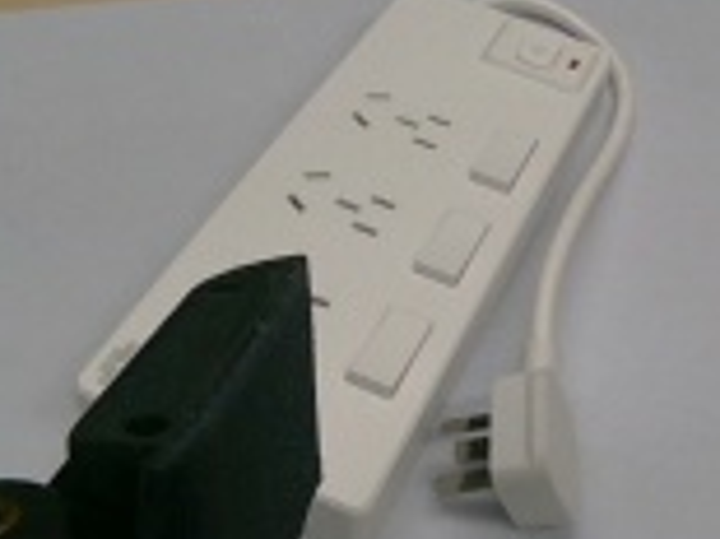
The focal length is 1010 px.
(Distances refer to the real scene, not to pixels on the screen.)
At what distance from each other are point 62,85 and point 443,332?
18.1cm

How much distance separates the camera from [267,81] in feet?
1.293

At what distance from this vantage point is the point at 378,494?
25.9 cm

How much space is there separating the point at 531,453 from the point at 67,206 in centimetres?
18.0

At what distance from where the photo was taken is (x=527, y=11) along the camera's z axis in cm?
42.5

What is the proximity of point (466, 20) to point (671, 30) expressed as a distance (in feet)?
0.341

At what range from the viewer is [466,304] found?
29.6 cm

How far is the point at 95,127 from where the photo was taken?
37.3cm

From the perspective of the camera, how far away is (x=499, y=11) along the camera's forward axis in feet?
1.273

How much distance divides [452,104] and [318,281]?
0.301 feet

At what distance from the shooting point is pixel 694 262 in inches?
13.45

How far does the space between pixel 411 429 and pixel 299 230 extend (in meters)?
0.076

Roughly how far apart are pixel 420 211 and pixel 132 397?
0.788ft

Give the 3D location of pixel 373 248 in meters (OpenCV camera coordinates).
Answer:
(0.005, -0.006, 0.309)

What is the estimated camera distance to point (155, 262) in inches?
13.15

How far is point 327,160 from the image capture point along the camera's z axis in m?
0.333

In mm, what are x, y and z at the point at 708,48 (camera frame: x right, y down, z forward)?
(150, -95, 421)

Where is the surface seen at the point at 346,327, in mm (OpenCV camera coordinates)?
(-3, 17, 290)
